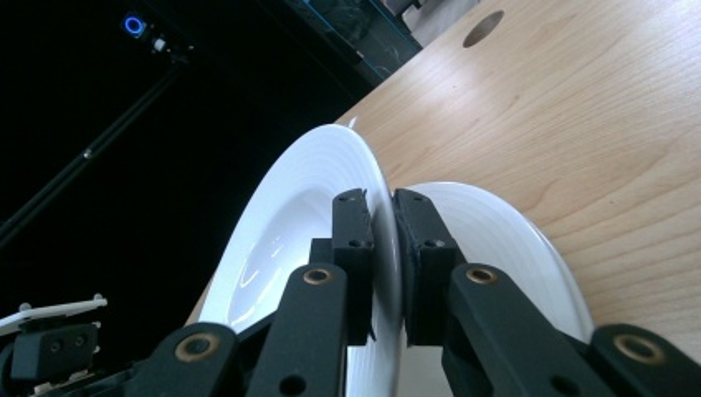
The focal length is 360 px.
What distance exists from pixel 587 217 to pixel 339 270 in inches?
5.62

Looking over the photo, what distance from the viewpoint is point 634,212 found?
148mm

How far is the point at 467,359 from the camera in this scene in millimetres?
69

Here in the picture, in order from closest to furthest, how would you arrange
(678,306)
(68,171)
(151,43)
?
(678,306) → (68,171) → (151,43)

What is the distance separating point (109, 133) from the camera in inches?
47.38

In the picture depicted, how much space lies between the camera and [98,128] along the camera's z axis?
1.197 meters

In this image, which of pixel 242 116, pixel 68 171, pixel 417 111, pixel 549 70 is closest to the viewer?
pixel 549 70

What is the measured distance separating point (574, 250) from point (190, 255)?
1.387 metres

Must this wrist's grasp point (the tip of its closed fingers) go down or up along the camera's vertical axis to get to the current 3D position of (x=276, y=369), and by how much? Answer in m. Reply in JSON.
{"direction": "down", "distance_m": 0.017}

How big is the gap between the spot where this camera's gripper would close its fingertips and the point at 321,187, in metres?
0.076

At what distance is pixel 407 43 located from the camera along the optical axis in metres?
2.022

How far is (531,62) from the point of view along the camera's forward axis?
0.273 metres

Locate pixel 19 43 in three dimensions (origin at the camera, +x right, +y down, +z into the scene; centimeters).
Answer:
(-101.3, -47.2, 109.7)

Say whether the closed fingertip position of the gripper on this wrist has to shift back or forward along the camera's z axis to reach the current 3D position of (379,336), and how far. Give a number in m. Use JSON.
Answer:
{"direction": "back", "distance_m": 0.028}

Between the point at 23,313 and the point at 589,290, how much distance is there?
1.046ft

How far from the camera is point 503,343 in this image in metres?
0.053

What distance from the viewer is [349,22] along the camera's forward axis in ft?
5.520

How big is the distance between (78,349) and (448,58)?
17.18 inches

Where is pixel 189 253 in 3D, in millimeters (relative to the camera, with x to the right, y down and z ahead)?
(-600, 209, 1341)

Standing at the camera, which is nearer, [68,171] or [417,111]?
[417,111]

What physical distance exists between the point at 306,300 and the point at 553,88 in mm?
240

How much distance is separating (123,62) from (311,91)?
2.328 ft

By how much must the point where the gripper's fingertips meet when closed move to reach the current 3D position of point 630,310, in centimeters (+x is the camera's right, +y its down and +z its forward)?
(9.3, 3.4, 1.6)

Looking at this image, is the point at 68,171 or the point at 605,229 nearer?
the point at 605,229

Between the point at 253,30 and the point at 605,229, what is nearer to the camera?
the point at 605,229

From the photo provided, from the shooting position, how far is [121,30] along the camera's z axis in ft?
4.329

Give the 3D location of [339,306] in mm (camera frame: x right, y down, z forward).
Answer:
(-2, 19, 62)
